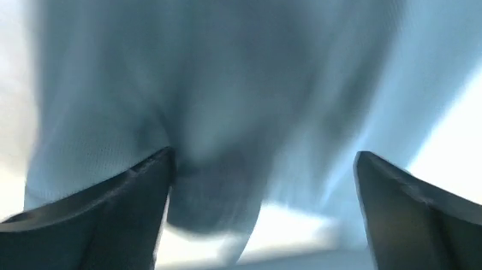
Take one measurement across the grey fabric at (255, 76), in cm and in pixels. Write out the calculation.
Real span ≈ 19.5 cm
Opposite edges: (39, 76), (466, 76)
Apparent span = 466 − 39 = 427 px
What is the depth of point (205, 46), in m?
0.133
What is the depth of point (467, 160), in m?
0.214
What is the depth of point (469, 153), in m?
0.210
